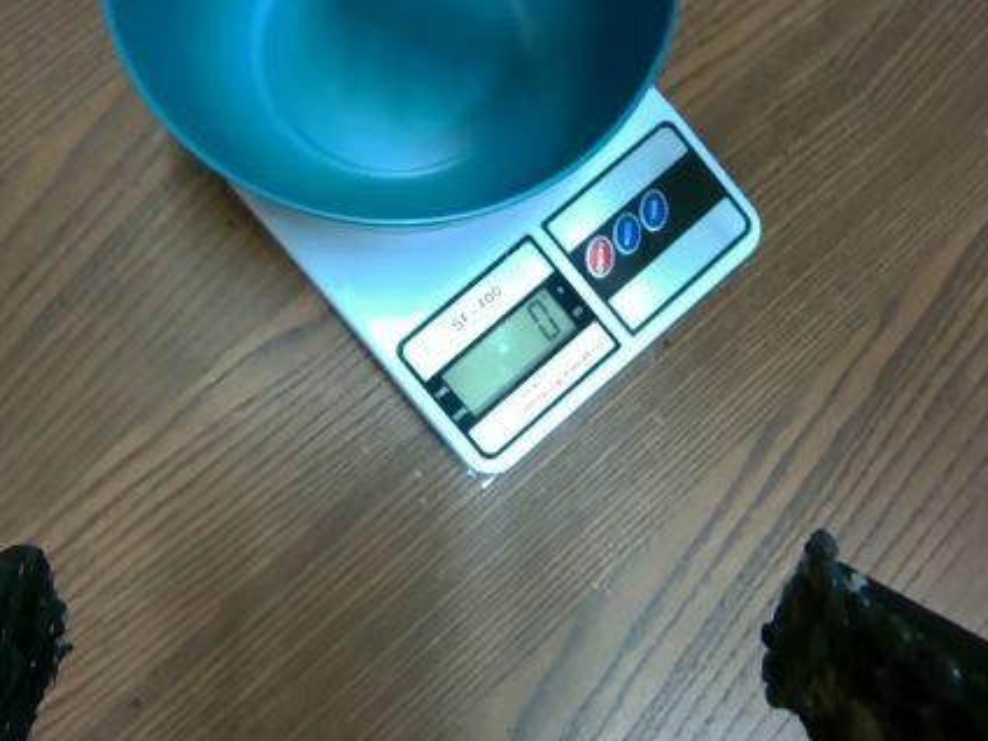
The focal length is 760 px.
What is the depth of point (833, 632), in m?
0.087
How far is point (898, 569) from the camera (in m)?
0.296
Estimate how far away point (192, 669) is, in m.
0.279
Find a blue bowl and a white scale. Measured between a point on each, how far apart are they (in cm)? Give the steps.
Blue bowl: pixel (394, 89), depth ≈ 27.6 cm
White scale: pixel (504, 306), depth ≈ 28.5 cm
Offset across the image ≈ 8.9 cm
Depth offset = 28.5 − 27.6 = 0.9 cm
Distance = √(offset across the image² + depth offset²) = √(8.9² + 0.9²) = 8.9 cm
